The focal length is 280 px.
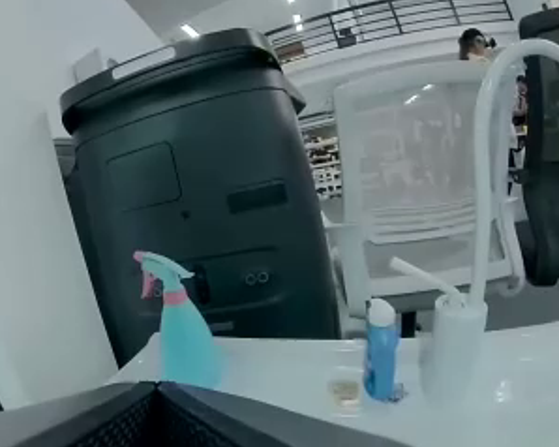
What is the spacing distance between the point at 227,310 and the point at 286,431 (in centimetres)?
54.4

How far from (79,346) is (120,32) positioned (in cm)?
286.3

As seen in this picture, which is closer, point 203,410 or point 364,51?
point 203,410

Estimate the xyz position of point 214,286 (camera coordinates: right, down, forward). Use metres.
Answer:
(-0.130, 0.132, 0.574)

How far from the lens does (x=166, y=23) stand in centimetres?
489.3

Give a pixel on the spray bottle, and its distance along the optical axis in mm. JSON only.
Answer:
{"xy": [181, 325], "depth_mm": 330}

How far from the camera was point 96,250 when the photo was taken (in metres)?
0.585

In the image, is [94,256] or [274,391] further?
[94,256]

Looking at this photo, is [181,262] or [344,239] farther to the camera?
[344,239]

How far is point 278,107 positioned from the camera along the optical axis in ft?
1.897

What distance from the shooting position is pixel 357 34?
4927 mm

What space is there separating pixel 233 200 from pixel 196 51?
0.940 feet

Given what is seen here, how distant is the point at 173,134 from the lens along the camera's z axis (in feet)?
1.724

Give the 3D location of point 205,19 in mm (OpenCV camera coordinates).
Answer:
(-1199, -4267, 5163)

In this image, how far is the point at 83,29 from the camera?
164.9 cm

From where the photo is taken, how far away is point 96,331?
0.511 metres

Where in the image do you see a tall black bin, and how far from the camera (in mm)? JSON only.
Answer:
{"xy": [199, 209], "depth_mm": 550}

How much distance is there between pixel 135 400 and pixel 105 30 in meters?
2.910

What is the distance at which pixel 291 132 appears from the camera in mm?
596
